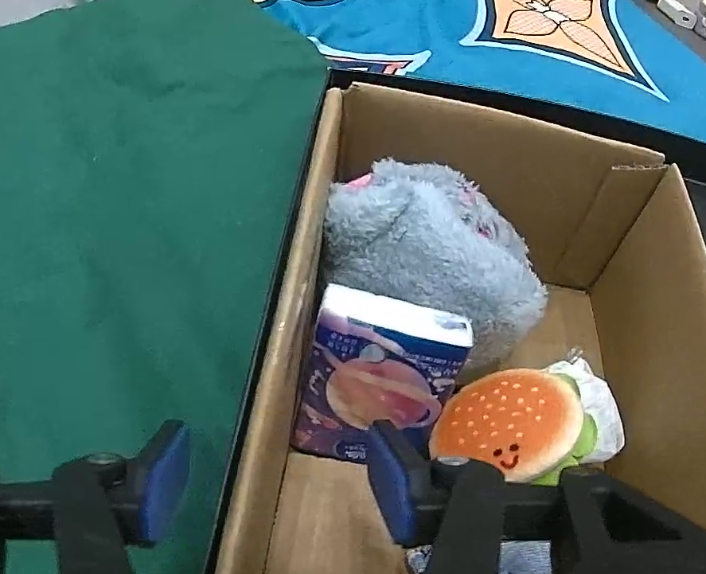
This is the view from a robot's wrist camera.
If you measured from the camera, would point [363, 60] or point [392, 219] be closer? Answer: Point [392, 219]
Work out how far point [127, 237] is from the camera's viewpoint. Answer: About 29 cm
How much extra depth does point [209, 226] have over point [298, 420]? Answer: About 9 cm
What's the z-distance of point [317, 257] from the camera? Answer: About 20 cm
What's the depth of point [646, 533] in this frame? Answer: About 8 cm
